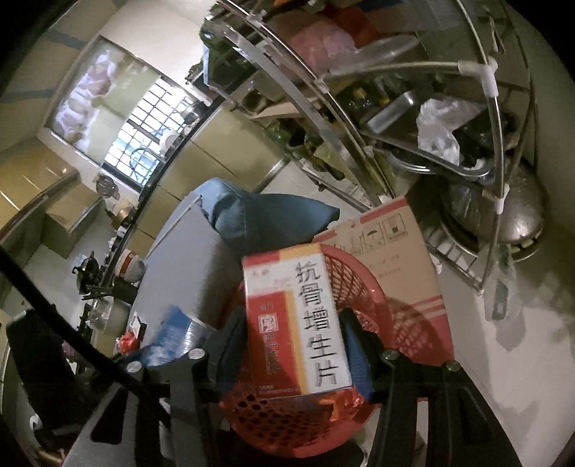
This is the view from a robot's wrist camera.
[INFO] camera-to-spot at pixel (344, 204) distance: 102.5 cm.
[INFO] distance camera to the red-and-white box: 10.2 cm.
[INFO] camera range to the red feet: Not in view.
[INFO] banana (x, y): No banana visible.
